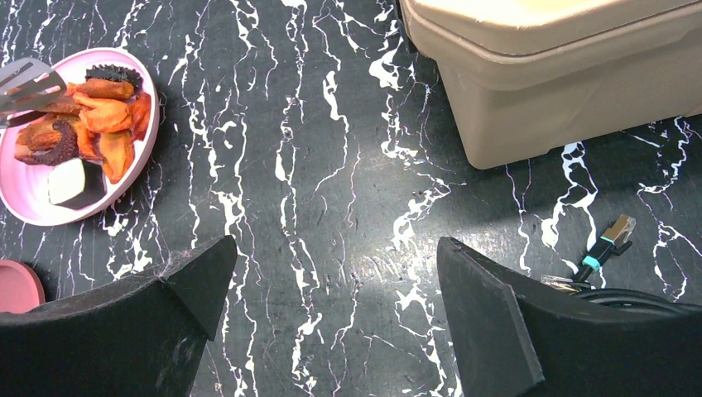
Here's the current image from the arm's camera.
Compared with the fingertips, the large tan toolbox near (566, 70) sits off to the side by three inches right.
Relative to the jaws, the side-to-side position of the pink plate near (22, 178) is fourteen inches left.
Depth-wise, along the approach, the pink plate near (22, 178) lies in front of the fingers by seven inches.
